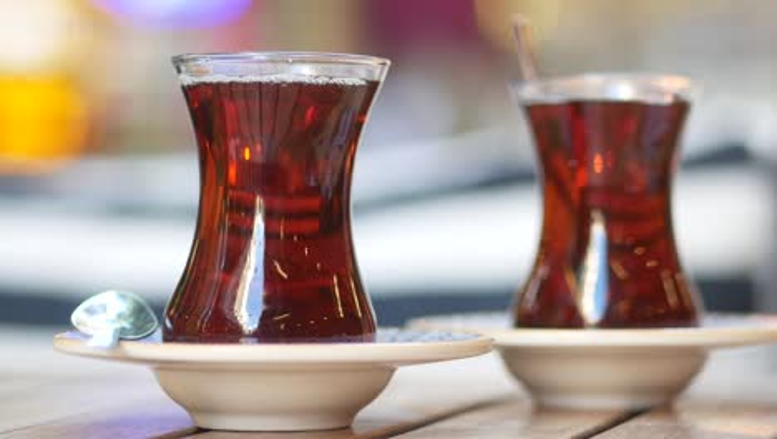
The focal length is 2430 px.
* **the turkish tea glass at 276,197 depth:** 0.657 meters.
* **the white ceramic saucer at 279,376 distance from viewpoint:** 0.638 meters.
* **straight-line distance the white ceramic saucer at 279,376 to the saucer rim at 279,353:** 0.029 meters.
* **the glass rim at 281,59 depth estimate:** 0.649 meters.
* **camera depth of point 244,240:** 0.657 meters.
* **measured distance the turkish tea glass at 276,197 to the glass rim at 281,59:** 0.038 meters.
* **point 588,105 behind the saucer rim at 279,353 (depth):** 0.155 meters.
